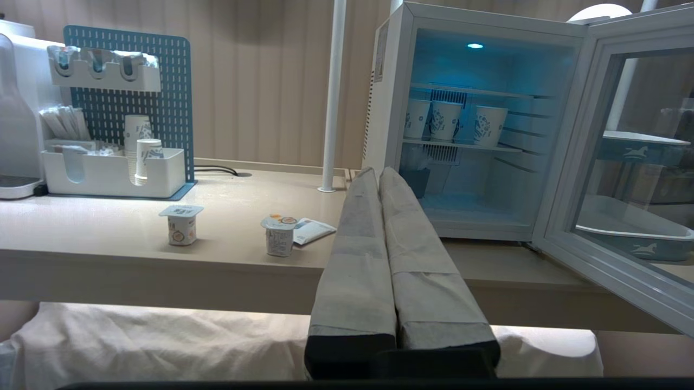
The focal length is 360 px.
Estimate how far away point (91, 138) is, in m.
0.930
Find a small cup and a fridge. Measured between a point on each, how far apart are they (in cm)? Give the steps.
Small cup: at (278, 223), depth: about 64.1 cm
Fridge: at (531, 110), depth: about 78.9 cm
Gap in the image plane: about 58.6 cm
Depth gap = 78.9 - 64.1 = 14.8 cm
Total distance = sqrt(gap in the image plane^2 + depth gap^2) = sqrt(58.6^2 + 14.8^2) = 60.4 cm
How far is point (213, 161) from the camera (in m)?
1.242
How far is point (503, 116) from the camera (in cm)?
80.2
